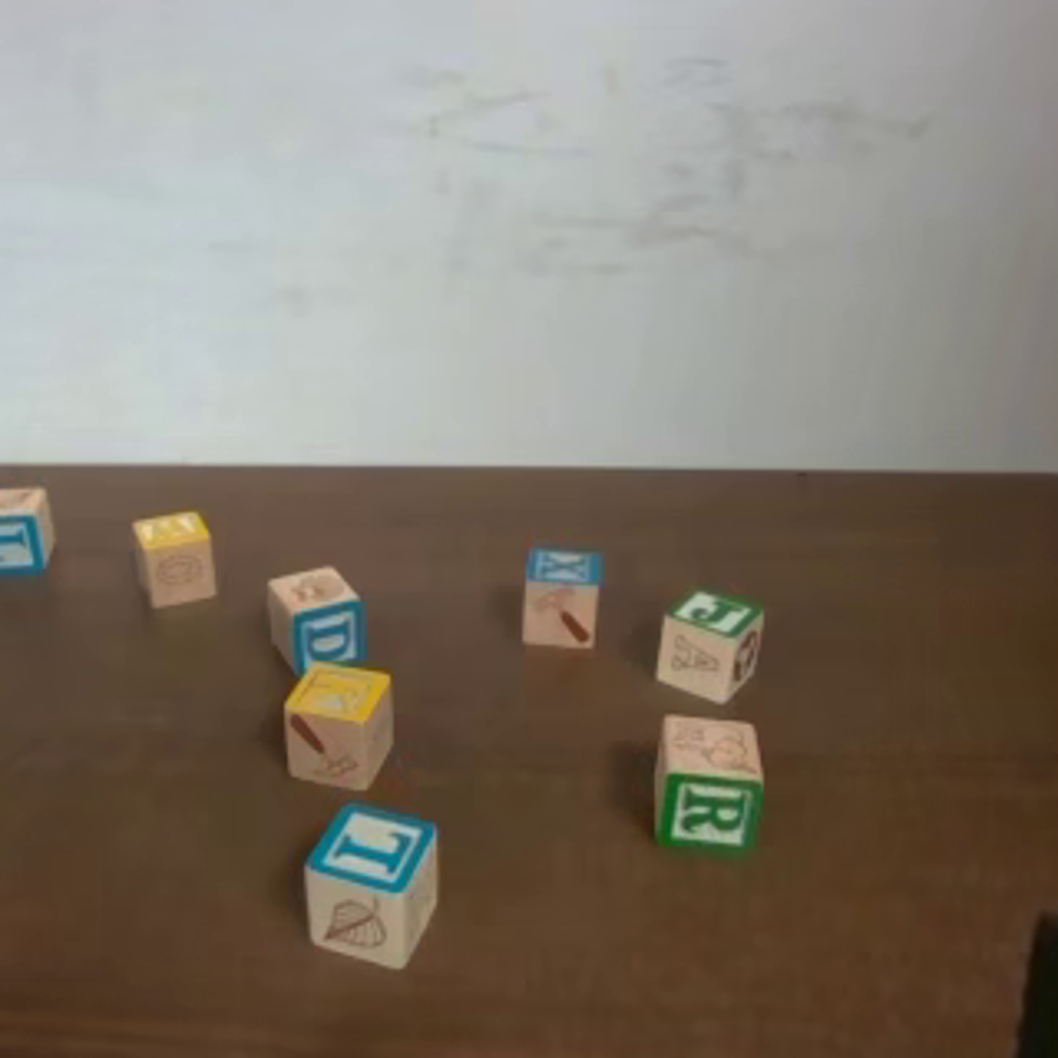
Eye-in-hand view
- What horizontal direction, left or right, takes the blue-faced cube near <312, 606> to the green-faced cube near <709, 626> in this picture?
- Right
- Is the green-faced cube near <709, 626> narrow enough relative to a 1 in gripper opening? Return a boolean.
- False
